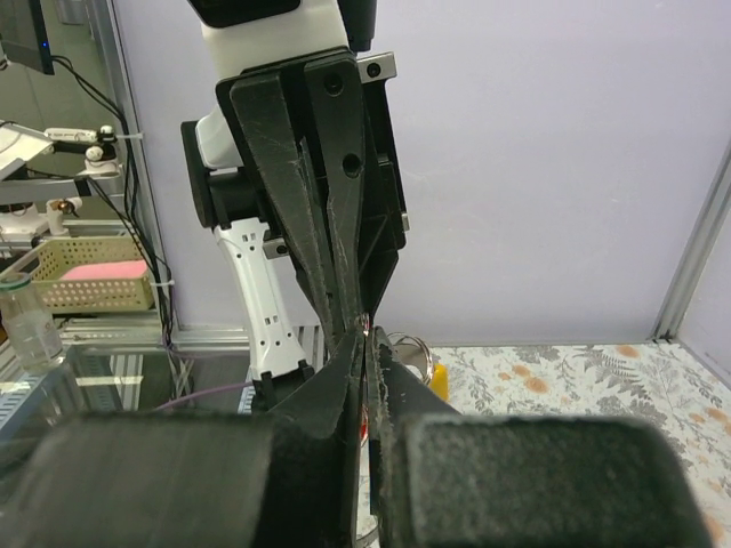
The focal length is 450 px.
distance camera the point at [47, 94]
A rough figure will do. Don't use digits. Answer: One hundred ninety-seven centimetres.
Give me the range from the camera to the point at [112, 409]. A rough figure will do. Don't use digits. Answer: Seventy-three centimetres.
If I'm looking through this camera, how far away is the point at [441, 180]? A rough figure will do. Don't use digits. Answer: Seventy-seven centimetres.
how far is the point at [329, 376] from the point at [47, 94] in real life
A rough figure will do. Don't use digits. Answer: Two hundred fifty centimetres.
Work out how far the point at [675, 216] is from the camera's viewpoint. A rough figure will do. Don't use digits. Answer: Eighty-three centimetres.
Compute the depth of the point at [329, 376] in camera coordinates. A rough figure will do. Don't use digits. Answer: Ten centimetres.
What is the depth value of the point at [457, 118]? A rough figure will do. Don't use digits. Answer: Seventy-two centimetres.
